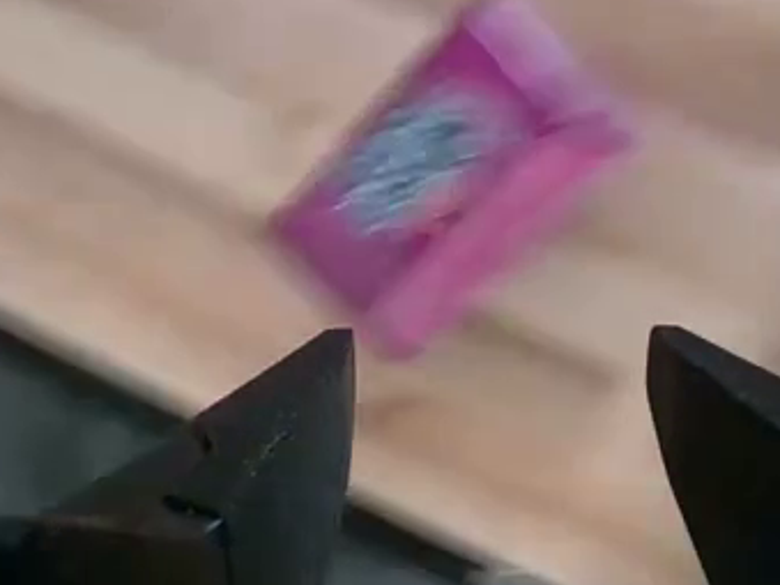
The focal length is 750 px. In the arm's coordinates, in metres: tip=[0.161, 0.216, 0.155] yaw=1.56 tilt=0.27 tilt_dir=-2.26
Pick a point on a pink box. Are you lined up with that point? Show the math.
Pink box: pixel (454, 178)
Going straight down, the gripper lands at: (568, 195)
Gap right in the image ≈ -0.017 m
Gap up in the image ≈ 0.020 m
Image right, in the arm's axes = (cos(yaw), sin(yaw)) = (cos(1.56), sin(1.56)) = (0.011, 1.000)
Image up, in the arm's axes = (-sin(yaw), cos(yaw)) = (-1.000, 0.011)
Move = gap right × image right + gap up × image up = -0.017 × (0.011, 1.000) + 0.020 × (-1.000, 0.011) = (-0.020, -0.017) m
Goal = tip + move = (0.161, 0.216) + (-0.020, -0.017) = (0.141, 0.199) m
Length of the move = √((-0.020)² + (-0.017)²) = 0.026 m
Lined up (within 0.02 m)? 0.026 ≥ 0.02, so no
